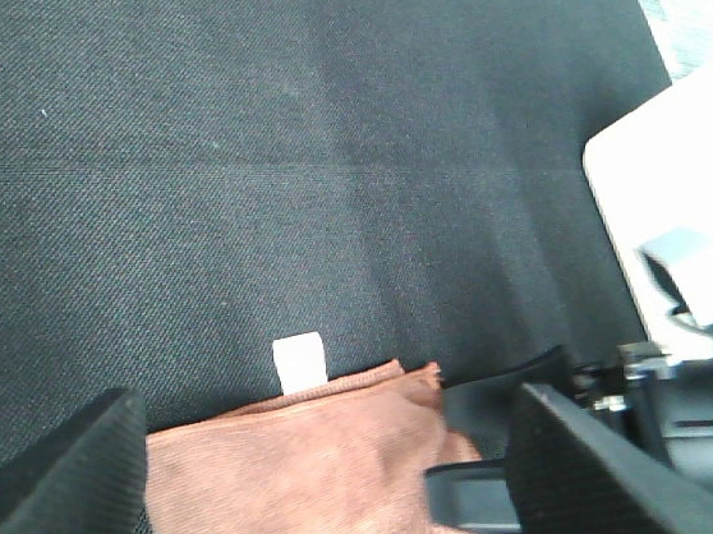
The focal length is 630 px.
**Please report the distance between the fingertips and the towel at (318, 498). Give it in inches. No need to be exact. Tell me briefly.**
Measured from the fingertips, the towel at (318, 498) is 8in away.

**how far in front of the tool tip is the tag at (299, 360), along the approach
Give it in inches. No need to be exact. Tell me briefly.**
Measured along the approach axis, the fingertips are short of the tag at (299, 360) by 7in.

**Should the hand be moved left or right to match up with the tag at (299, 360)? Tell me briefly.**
Compared with the jaws, the tag at (299, 360) is off to the left.

